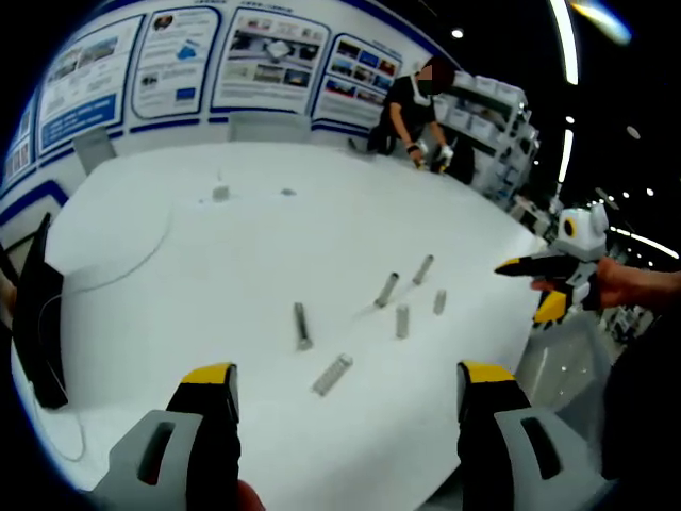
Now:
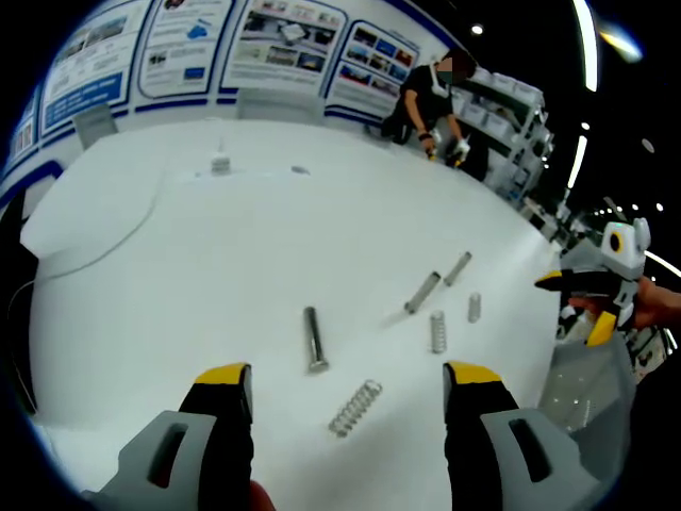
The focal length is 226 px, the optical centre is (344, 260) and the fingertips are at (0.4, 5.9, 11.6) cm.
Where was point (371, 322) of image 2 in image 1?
[349, 313]
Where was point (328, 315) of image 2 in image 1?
[313, 308]
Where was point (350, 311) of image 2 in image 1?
[330, 306]
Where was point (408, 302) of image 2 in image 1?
[377, 299]
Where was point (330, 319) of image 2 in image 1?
[314, 311]
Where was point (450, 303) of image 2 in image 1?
[418, 298]
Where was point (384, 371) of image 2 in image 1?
[356, 349]
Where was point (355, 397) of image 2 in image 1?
[332, 367]
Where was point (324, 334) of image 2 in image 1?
[309, 322]
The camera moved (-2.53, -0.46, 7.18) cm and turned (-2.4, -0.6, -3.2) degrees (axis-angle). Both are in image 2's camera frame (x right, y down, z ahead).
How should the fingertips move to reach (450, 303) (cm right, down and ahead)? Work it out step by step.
In image 1: (418, 298)
Lens distortion: too large to triangulate
Depth by eye ~ 28.1 cm
Right of the camera ~ 14.5 cm
Down from the camera ~ 5.9 cm
From the fingertips = (right, down, depth) - fingertips = (14.5, 5.9, 28.1) - (0.4, 5.9, 11.6) = (14.1, 0.0, 16.5) cm
Between the fingers? no
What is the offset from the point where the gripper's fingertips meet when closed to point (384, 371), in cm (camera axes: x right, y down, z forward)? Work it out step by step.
In image 1: (356, 349)
Lens distortion: too large to triangulate
Depth by eye ~ 18.5 cm
Right of the camera ~ 3.6 cm
Down from the camera ~ 10.0 cm
From the fingertips = (right, down, depth) - fingertips = (3.6, 10.0, 18.5) - (0.4, 5.9, 11.6) = (3.2, 4.1, 6.9) cm
Between the fingers? no
